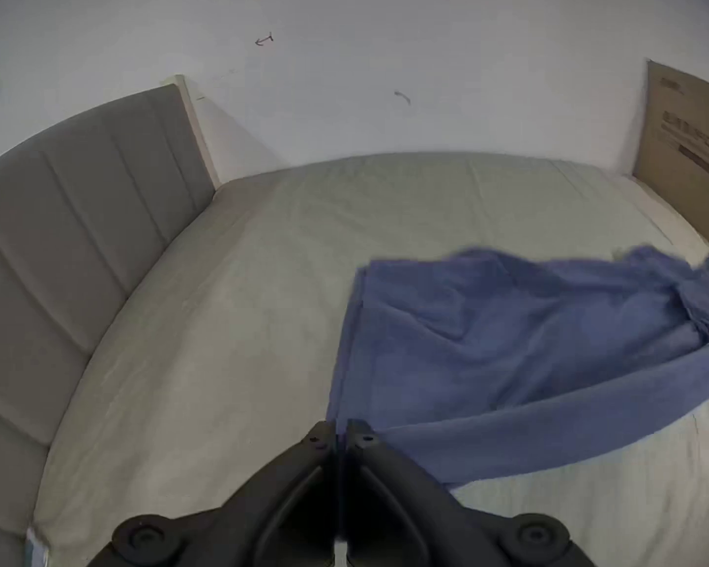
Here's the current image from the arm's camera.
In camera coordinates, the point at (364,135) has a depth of 725 millimetres.
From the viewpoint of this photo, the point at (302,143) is 741 millimetres away.
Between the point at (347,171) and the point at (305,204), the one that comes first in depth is the point at (305,204).
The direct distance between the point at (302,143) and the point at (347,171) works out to 173 millimetres.
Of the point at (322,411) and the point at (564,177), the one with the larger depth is the point at (564,177).
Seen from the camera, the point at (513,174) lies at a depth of 612 millimetres.
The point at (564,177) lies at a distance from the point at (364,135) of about 576 millimetres.
